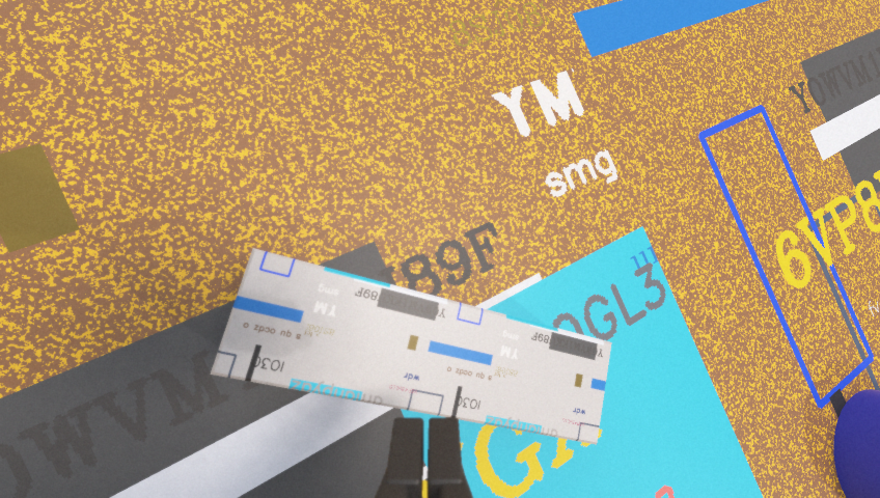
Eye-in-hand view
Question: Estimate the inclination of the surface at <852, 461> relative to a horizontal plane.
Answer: about 90 degrees

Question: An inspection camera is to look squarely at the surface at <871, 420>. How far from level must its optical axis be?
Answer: about 0 degrees

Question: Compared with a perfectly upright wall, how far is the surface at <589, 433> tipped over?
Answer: about 90 degrees

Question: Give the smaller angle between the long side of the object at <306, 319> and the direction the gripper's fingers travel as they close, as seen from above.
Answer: about 14 degrees

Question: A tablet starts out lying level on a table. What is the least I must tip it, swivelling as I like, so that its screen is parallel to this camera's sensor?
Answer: about 18 degrees

